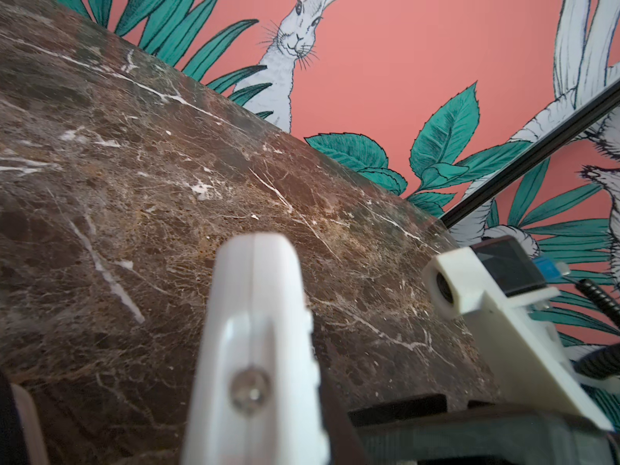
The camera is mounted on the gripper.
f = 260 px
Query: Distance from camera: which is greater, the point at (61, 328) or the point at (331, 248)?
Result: point at (331, 248)
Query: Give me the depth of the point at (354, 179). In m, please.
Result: 0.578
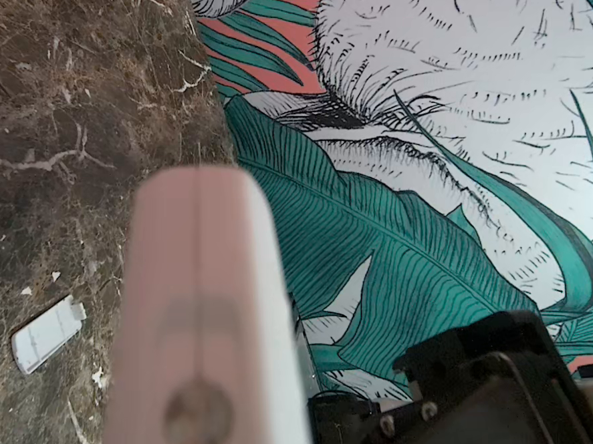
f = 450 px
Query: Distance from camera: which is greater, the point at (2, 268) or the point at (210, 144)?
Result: point at (210, 144)
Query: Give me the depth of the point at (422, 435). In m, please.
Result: 0.141
